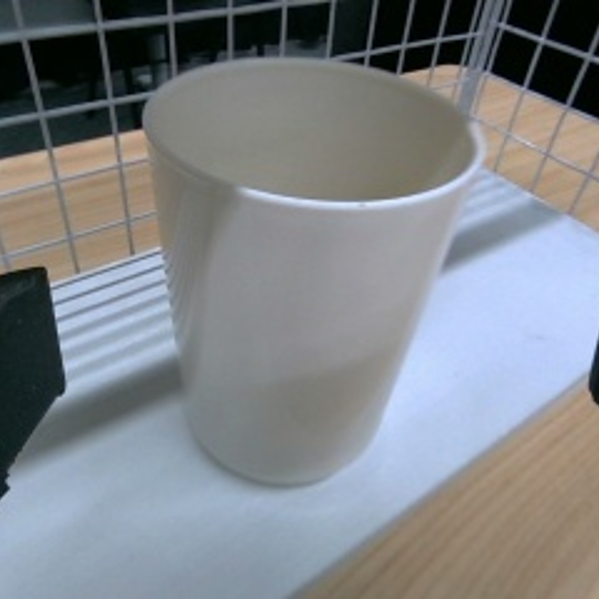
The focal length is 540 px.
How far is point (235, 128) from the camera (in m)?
0.148
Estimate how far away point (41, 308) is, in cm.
8.0
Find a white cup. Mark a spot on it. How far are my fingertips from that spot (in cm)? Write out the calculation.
Where the fingertips would meet: at (335, 309), depth ≈ 11.2 cm
White cup: at (318, 155), depth ≈ 15.7 cm
Ahead = object depth − fingertip depth = 15.7 − 11.2 = 4.5 cm
Right of the fingertips ≈ -0.1 cm
Down from the fingertips ≈ -4.4 cm
Total distance = √(ahead² + right² + down²) = √(4.5² + (-0.1)² + (-4.4)²) = 6.3 cm
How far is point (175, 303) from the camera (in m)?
0.132
